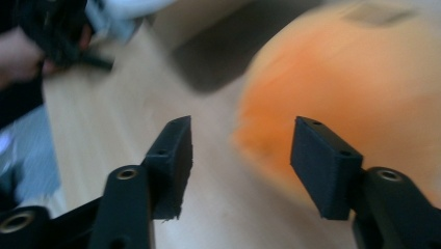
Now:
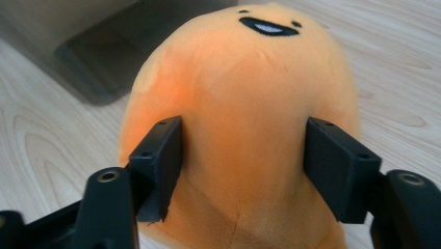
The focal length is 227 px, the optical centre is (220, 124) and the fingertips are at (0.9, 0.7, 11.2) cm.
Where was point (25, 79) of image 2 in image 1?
[151, 74]
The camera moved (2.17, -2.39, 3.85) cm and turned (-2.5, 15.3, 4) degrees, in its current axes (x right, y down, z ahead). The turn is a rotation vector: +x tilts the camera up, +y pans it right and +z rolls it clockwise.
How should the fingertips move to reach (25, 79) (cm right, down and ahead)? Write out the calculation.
Match in image 1: (151, 74)
Lens distortion: small
With the camera's turn undone = (151, 74) rotated by (2.5, -15.3, -4) degrees = (71, 64)
Shift in x = 71 - 25 = 46 px
Pixels from centre = 71 - 220 = -149 px
Depth = (focal length × move right - pixels from centre × move ahead) / shift = (227 × 2.17 - (-149) × 3.85) / 46 = (492.59 - (-573.65)) / 46 = 1066.24 / 46 = 23.2 cm
Right of the camera ≈ -20.1 cm
Down from the camera ≈ -4.7 cm
From the fingertips = (right, down, depth) - fingertips = (-20.1, -4.7, 23.2) - (0.9, 0.7, 11.2) = (-21.0, -5.4, 12.0) cm
Between the fingers? no
